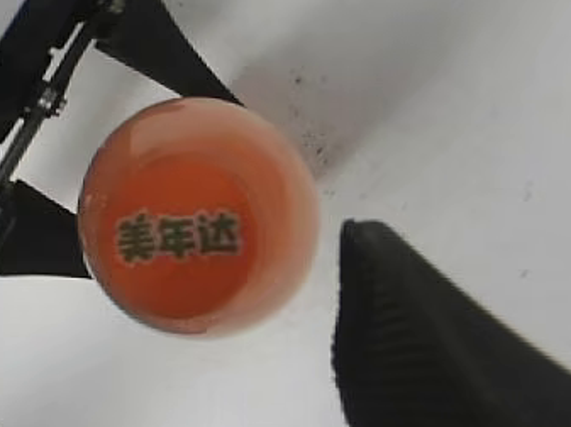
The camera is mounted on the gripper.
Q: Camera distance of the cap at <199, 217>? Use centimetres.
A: 15.0 cm
